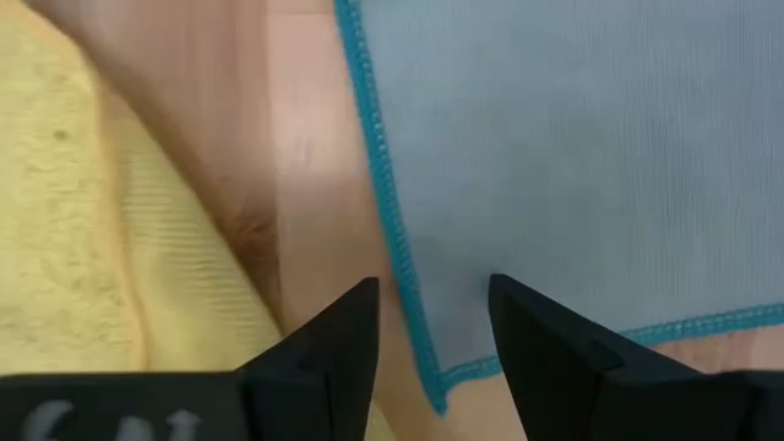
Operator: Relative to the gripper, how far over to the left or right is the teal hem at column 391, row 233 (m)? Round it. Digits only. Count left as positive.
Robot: +0.01
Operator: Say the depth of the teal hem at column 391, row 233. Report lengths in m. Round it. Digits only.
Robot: 0.11
